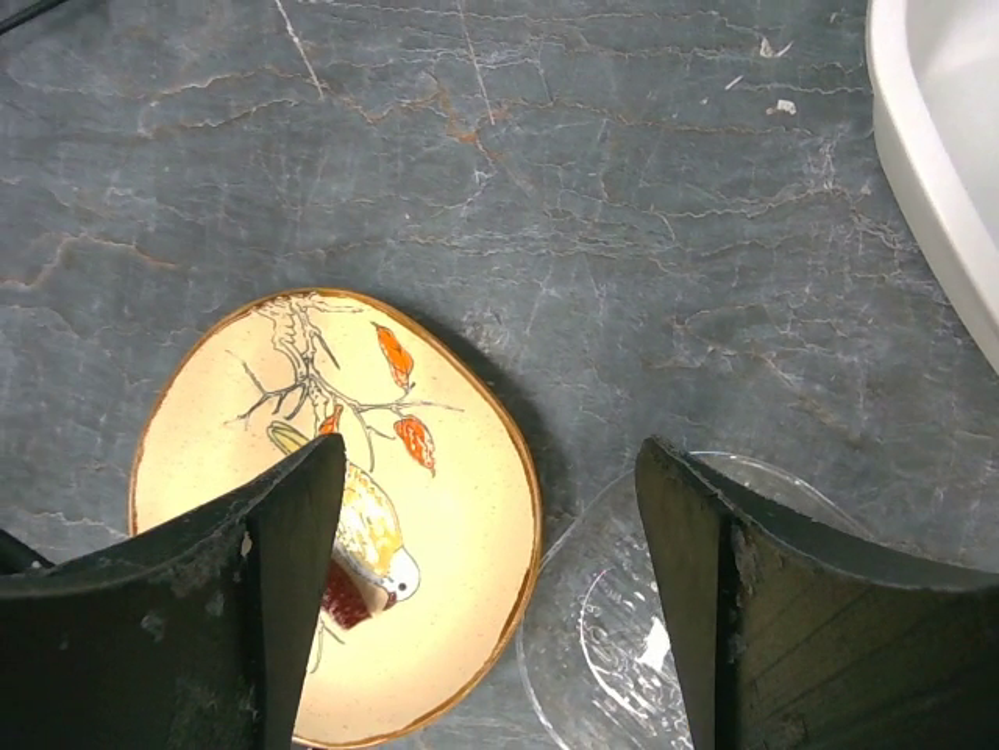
<question>How far do I shift left or right to line up with the bird-pattern plate seen at [434, 550]? Tell me briefly.</question>
<answer>Approximately 25 millimetres to the left.</answer>
<question>How far do I shift left or right to line up with the white basin seen at [931, 47]? Tell me briefly.</question>
<answer>Approximately 164 millimetres to the right.</answer>
<question>Estimate how much forward motion is left before the fingertips draw even with the bird-pattern plate seen at [434, 550]. Tell me briefly.</question>
<answer>32 millimetres.</answer>
<question>How much approach distance remains between the fingertips and the white basin seen at [931, 47]? Tell me briefly.</question>
<answer>152 millimetres forward.</answer>
